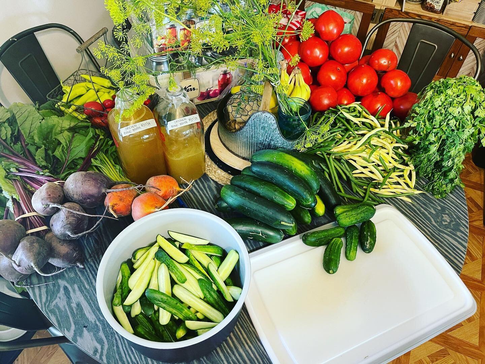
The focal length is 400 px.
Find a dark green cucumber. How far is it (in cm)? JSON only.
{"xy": [256, 208], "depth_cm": 80.2}
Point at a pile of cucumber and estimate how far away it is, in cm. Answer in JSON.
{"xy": [175, 288], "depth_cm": 69.3}
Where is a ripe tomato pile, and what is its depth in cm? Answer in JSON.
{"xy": [349, 70], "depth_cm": 122.3}
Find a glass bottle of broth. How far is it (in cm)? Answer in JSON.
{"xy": [181, 136], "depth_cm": 84.8}
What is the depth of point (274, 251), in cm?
82.2
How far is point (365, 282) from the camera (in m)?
0.80
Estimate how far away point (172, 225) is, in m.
0.76
